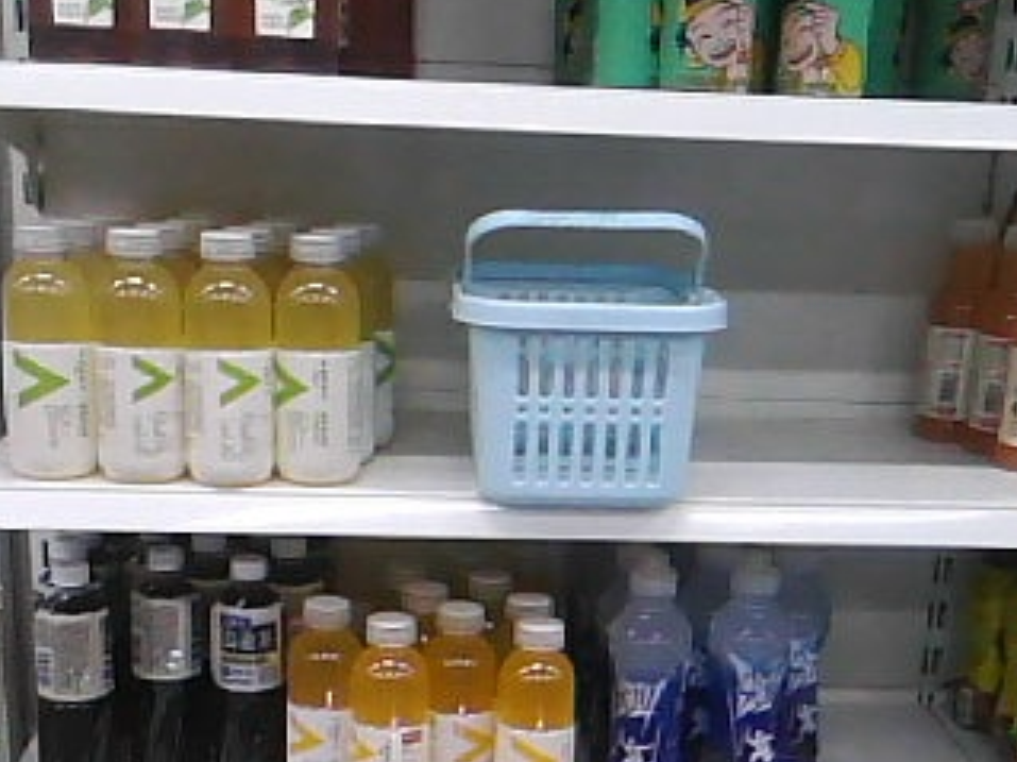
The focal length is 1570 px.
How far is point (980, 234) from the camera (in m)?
1.405
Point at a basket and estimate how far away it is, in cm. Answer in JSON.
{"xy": [588, 416], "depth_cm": 113.4}
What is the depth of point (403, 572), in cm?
140.2
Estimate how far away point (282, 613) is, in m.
1.325
